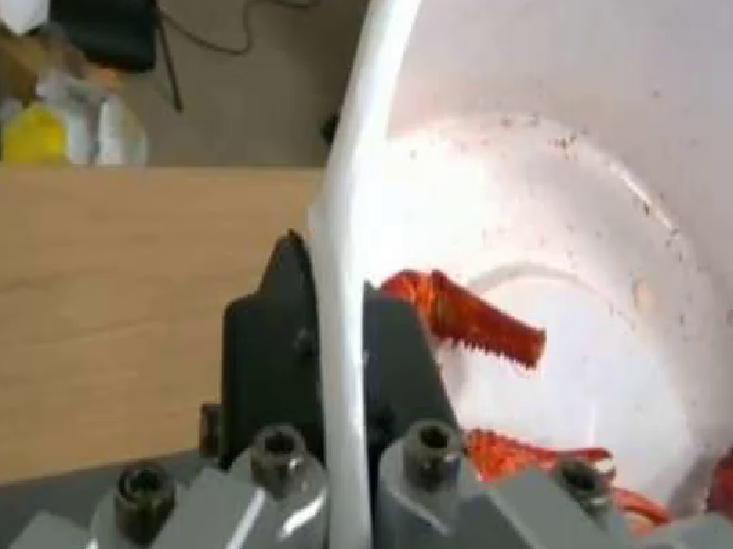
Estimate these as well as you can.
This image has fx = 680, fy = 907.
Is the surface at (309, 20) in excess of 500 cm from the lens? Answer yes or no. no
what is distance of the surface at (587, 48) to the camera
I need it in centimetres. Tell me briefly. Roughly 23.8 cm from the viewpoint.
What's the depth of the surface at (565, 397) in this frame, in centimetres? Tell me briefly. Estimated at 23.7 cm.
